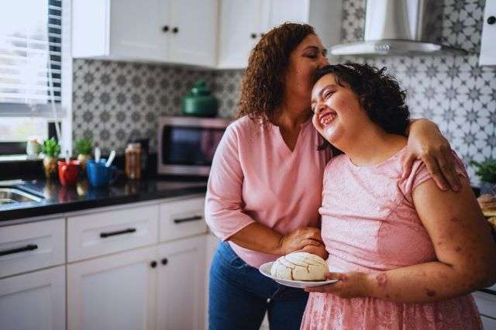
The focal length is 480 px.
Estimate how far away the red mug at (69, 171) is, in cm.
230.5
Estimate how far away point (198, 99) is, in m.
2.877
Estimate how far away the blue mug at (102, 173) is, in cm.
231.6
